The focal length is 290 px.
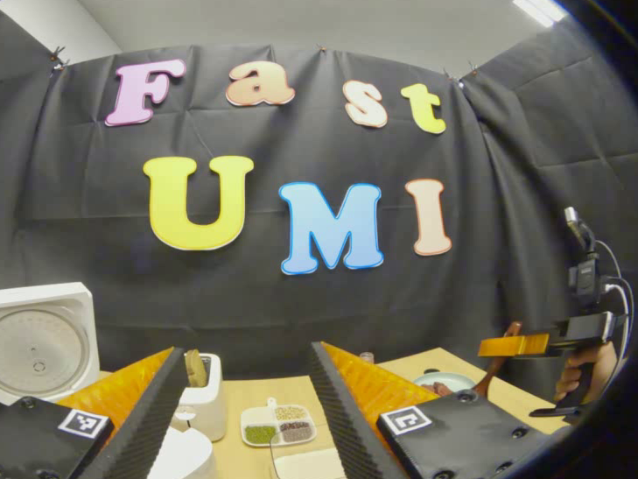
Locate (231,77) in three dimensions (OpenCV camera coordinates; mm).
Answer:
(-293, -709, 867)

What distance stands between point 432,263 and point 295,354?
65.2 centimetres

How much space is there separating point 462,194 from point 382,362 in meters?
0.843

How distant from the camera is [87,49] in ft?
3.516

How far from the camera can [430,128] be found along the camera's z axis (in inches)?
42.44

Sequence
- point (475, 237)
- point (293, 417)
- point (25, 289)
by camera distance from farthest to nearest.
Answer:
point (475, 237), point (293, 417), point (25, 289)

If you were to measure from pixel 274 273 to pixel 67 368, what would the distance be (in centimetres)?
67.7

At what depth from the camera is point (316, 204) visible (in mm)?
931

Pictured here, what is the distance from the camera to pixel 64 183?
64.9 cm

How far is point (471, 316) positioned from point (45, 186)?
1715mm

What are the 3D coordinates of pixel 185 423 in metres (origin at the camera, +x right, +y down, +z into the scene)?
(-0.240, 0.449, 0.418)

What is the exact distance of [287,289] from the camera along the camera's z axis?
90.5 centimetres

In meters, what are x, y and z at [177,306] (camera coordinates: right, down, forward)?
(-0.445, 0.253, 0.794)

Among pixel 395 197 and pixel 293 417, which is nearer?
pixel 293 417

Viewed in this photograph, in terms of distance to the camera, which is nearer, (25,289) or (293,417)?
(25,289)

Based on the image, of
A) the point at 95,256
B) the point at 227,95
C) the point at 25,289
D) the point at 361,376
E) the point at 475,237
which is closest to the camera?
the point at 361,376

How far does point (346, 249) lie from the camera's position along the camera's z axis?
969mm

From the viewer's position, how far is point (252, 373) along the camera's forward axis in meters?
0.878

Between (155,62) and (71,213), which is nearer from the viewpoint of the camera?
(71,213)

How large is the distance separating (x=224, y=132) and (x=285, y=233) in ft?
1.473

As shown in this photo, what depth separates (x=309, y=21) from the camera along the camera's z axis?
1.680 metres

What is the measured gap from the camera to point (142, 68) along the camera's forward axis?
2.467 ft

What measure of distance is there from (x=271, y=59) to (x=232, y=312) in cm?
112.4
